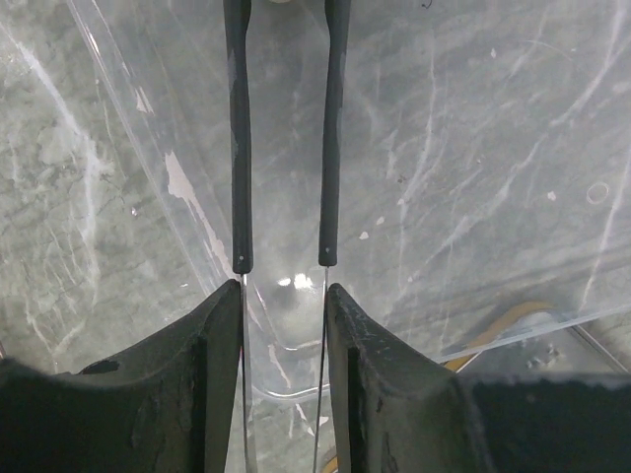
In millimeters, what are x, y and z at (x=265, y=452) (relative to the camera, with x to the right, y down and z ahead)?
(-31, 135, 263)

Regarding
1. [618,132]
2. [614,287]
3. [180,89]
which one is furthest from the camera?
[614,287]

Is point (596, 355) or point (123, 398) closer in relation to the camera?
point (123, 398)

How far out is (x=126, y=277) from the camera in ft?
0.69

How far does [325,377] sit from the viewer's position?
9.60 inches

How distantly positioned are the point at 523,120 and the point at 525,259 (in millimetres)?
72

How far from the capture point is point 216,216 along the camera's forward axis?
7.95 inches

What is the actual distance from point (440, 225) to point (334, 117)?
0.245 ft

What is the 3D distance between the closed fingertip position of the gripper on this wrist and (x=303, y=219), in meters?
0.06

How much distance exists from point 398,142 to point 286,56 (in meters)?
0.06

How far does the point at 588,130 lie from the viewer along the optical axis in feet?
0.65

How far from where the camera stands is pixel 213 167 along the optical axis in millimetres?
193

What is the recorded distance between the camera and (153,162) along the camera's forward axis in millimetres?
190

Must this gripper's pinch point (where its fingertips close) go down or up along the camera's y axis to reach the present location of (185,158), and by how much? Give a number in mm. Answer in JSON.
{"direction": "up", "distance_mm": 54}

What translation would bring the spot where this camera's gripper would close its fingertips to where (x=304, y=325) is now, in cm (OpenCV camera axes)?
(0.4, 3.0, 8.0)

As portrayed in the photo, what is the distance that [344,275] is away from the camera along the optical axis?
219 millimetres

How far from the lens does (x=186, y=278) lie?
0.21 metres

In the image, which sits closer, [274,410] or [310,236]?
[310,236]

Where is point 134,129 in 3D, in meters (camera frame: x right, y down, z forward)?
(-0.080, -0.047, 0.184)

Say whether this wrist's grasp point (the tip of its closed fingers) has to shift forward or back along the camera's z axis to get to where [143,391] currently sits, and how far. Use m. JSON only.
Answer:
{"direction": "back", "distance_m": 0.093}

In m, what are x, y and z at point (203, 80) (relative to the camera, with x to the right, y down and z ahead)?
(-0.047, -0.066, 0.179)

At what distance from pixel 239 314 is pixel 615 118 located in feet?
0.63

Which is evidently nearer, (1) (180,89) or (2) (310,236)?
(1) (180,89)

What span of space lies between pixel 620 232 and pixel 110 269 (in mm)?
259

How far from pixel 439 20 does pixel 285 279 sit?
0.14 meters

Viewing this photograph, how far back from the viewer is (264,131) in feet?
0.62

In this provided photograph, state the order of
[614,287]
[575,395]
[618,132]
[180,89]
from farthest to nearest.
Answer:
[614,287], [618,132], [180,89], [575,395]
